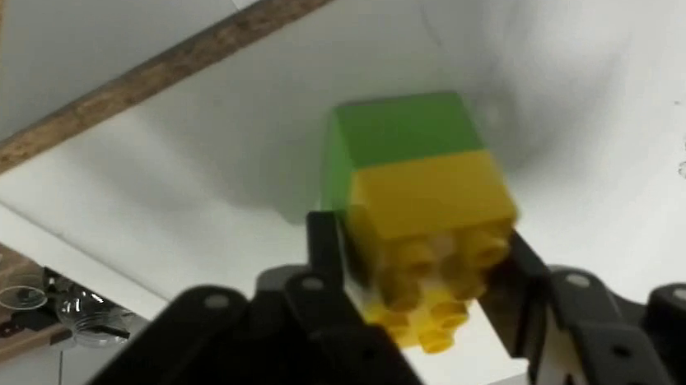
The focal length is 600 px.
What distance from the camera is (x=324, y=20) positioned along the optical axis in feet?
0.444

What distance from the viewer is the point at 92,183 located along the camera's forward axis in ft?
0.511

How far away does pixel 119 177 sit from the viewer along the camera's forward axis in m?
0.156

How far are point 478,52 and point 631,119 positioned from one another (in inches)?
2.37

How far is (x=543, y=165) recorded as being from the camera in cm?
19.0

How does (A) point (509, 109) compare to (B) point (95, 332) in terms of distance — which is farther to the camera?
(B) point (95, 332)

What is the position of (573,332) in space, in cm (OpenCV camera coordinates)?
(3.9, 2.4, 10.4)

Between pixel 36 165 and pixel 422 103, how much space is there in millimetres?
98

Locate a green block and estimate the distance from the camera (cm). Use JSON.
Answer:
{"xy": [408, 127], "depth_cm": 15.1}

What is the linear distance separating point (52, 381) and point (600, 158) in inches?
61.12

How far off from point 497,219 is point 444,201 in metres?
0.012

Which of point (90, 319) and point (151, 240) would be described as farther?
point (90, 319)

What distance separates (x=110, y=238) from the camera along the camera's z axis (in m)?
0.174

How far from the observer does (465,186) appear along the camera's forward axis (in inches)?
5.51

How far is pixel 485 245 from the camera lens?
0.449 ft

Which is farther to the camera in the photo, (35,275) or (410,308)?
(35,275)

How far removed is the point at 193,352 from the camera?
9.8 cm

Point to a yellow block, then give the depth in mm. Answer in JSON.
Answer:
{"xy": [433, 193], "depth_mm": 138}

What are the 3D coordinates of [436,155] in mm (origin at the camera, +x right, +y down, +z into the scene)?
(22, -9, 145)
